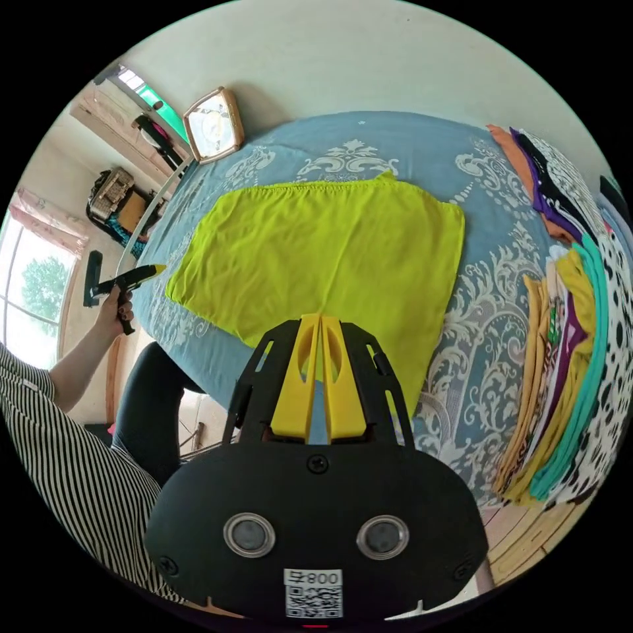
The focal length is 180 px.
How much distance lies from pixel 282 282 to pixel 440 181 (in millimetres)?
393

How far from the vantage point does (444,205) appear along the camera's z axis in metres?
0.237

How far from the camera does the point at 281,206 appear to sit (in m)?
0.373

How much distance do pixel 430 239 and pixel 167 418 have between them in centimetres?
72.2

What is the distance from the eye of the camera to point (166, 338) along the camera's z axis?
0.407m

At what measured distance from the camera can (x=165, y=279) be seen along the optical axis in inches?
19.37

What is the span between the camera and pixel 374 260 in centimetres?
26.1

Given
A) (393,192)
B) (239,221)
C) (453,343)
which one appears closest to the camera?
(453,343)

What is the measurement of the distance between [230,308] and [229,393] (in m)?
0.162

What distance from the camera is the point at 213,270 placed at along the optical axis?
15.61 inches

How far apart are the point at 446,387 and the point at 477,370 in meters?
0.053

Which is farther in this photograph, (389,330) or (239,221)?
(239,221)

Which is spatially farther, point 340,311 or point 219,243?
point 219,243

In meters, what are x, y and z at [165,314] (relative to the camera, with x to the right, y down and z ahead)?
(-0.456, -0.022, 0.437)

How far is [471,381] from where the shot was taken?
0.622 feet

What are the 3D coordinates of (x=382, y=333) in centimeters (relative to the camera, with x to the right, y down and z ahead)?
(8.6, 1.6, 24.1)

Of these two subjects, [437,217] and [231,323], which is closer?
[437,217]

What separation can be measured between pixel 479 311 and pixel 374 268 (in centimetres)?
17.0

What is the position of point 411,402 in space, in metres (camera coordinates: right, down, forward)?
(0.119, 0.103, 0.206)

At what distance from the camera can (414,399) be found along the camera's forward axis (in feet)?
0.677

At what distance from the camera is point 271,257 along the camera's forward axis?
340 mm

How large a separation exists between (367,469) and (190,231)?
2.464 ft

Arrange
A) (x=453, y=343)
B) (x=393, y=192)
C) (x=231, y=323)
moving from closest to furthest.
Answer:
(x=453, y=343), (x=393, y=192), (x=231, y=323)
